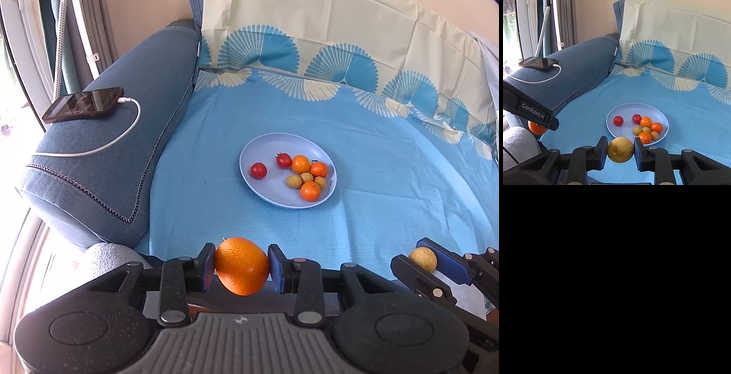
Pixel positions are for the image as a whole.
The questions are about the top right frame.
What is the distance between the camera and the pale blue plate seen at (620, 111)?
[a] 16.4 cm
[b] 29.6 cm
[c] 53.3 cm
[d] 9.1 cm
[c]
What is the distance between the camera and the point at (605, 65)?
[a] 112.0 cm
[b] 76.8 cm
[b]
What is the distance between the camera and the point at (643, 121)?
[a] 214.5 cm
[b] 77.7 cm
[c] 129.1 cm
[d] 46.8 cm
[d]
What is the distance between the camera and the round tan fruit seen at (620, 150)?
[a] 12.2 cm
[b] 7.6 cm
[a]
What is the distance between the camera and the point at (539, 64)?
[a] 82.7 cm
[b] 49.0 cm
[b]
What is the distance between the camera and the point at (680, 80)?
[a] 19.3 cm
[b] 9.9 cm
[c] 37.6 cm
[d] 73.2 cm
[d]
